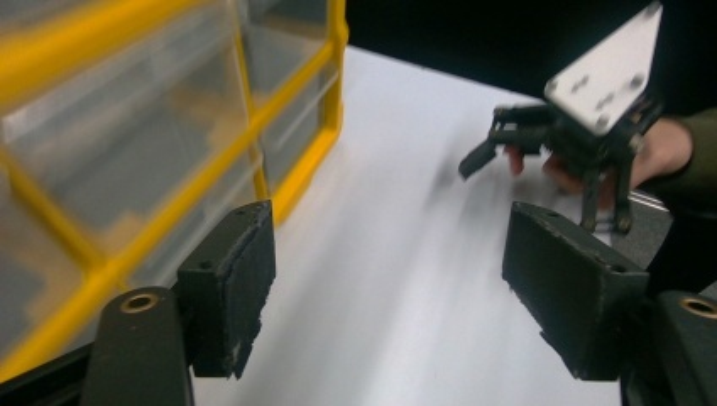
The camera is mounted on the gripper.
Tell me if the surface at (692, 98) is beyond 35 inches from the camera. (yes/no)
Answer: Yes.
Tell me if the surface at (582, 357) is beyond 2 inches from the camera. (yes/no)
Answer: Yes.
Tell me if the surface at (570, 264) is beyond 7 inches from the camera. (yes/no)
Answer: No.
